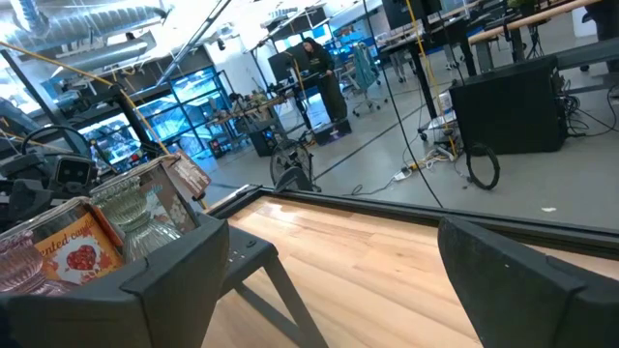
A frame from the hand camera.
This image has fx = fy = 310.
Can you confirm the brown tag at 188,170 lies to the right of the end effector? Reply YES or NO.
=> NO.
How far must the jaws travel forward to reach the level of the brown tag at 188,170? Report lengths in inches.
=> ~9 inches.
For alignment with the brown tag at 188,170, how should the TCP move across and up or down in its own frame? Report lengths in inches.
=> 5 inches left; 2 inches down.
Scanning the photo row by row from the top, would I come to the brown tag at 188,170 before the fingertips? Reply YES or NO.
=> YES.
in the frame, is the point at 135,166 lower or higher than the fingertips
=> Higher.
